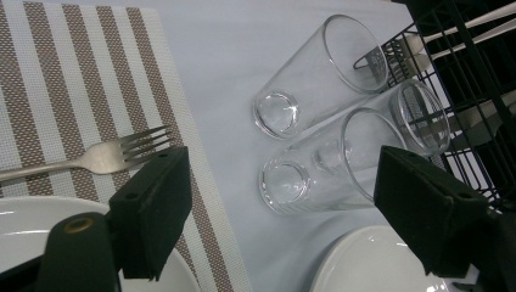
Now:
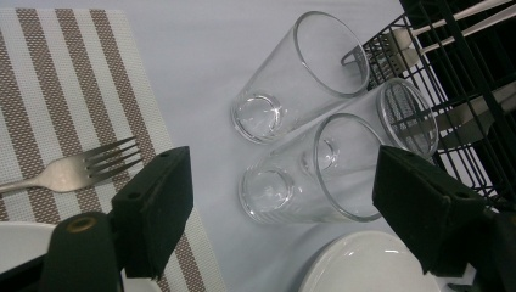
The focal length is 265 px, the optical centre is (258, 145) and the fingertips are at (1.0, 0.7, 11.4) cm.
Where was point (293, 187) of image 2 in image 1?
[309, 181]
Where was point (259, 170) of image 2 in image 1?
[277, 164]
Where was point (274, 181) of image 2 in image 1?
[291, 175]
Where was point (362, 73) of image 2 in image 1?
[376, 75]
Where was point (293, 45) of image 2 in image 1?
[322, 43]
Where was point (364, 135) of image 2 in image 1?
[382, 131]
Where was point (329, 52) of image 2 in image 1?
[344, 56]
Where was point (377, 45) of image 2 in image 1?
[390, 50]
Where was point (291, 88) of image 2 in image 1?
[310, 87]
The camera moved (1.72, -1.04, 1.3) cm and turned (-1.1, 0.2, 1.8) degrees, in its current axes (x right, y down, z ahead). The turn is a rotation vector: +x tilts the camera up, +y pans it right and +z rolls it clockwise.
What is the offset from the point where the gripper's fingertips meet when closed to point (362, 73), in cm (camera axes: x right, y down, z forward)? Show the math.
In image 1: (376, 75)
Lens distortion: small, but there's too little parallax to triangulate reliably
Depth: about 18.4 cm
Right of the camera = (x - centre x) * depth / focal length = (362 - 258) * 18.4 / 265 = 7.2 cm
Down from the camera = (y - centre y) * depth / focal length = (73 - 145) * 18.4 / 265 = -5.0 cm
From the fingertips = (right, down, depth) - fingertips = (7.2, -5.0, 18.4) - (1.0, 0.7, 11.4) = (6.2, -5.7, 7.0) cm
Between the fingers? no
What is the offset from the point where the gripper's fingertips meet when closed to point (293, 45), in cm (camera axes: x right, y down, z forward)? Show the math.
In image 1: (322, 43)
Lens distortion: small
Without the rotation = (322, 43) rotated by (1.1, -0.2, -1.8) degrees = (318, 35)
Shift in x = 318 - 293 = 25 px
Pixels from centre = 318 - 258 = 60 px
Depth = (focal length * move right - pixels from centre * move ahead) / shift = (265 * 1.72 - 60 * 1.3) / 25 = (455.8 - 78) / 25 = 377.8 / 25 = 15.1 cm
Right of the camera = (x - centre x) * depth / focal length = (293 - 258) * 15.1 / 265 = 2.0 cm
Down from the camera = (y - centre y) * depth / focal length = (45 - 145) * 15.1 / 265 = -5.7 cm
From the fingertips = (right, down, depth) - fingertips = (2.0, -5.7, 15.1) - (1.0, 0.7, 11.4) = (1.0, -6.4, 3.7) cm
Between the fingers? no
